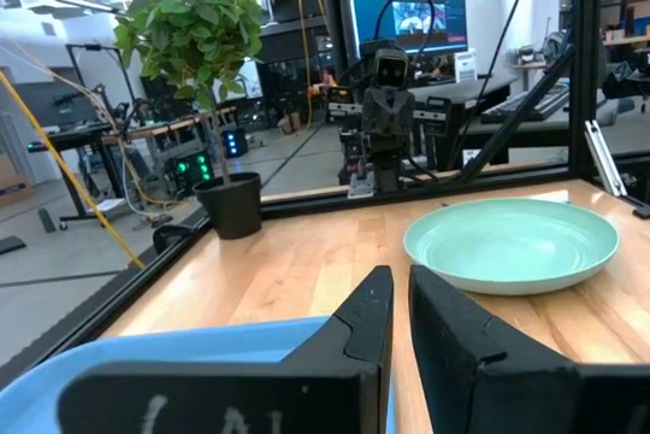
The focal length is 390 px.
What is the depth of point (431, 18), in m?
1.220
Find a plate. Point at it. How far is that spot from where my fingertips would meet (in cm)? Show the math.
Where the fingertips would meet: at (398, 289), depth ≈ 11.0 cm
Plate: at (504, 246), depth ≈ 51.2 cm
Ahead = object depth − fingertip depth = 51.2 − 11.0 = 40.2 cm
Right of the fingertips ≈ 17.7 cm
Down from the fingertips ≈ 1.4 cm
Distance = √(ahead² + right² + down²) = √(40.2² + 17.7² + 1.4²) = 43.9 cm
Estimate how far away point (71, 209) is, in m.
4.425
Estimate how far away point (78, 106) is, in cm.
374.9
